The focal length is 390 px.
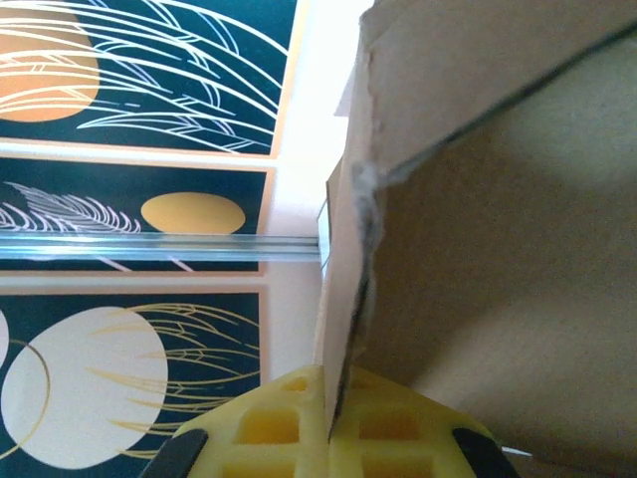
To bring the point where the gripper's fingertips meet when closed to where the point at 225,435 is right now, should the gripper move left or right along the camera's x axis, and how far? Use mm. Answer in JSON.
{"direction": "left", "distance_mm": 17}

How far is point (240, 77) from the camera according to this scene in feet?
1.44

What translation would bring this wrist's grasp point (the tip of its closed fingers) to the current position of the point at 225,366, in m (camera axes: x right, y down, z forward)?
(-0.171, 0.191, 0.620)

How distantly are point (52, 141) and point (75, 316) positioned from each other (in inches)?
13.19

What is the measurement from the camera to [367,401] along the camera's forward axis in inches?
2.84

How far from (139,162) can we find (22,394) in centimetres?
43.2

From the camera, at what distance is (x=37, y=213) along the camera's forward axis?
25.93 inches

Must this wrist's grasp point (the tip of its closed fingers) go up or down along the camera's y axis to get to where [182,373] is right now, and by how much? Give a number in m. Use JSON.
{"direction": "down", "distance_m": 0.197}

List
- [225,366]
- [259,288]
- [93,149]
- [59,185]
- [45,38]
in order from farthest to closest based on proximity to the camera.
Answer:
1. [259,288]
2. [225,366]
3. [59,185]
4. [93,149]
5. [45,38]

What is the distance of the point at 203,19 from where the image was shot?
373 millimetres

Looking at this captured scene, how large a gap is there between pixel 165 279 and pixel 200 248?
0.288 feet

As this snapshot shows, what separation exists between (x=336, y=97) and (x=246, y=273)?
0.43 meters

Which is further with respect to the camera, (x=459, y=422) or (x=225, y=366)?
(x=225, y=366)

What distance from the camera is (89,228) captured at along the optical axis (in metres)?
0.72

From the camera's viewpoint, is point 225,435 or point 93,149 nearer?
point 225,435

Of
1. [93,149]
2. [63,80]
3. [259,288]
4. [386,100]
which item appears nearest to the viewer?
[386,100]

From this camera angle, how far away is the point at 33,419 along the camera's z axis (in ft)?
2.04

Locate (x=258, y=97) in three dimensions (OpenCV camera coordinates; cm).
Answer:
(-7.1, -17.4, 46.8)

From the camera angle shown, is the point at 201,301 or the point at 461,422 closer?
the point at 461,422

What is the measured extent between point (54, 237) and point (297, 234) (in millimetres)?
453

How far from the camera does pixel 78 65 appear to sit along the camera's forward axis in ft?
1.33

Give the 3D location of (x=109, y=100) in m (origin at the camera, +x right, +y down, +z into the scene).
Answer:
(-0.242, -0.166, 0.452)

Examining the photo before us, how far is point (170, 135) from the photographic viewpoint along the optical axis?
0.52 meters

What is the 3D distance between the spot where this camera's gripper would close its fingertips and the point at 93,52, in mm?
443

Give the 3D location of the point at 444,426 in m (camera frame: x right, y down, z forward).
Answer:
(0.020, 0.030, 0.063)

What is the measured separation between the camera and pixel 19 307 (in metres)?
0.68

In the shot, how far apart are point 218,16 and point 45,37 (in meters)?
0.17
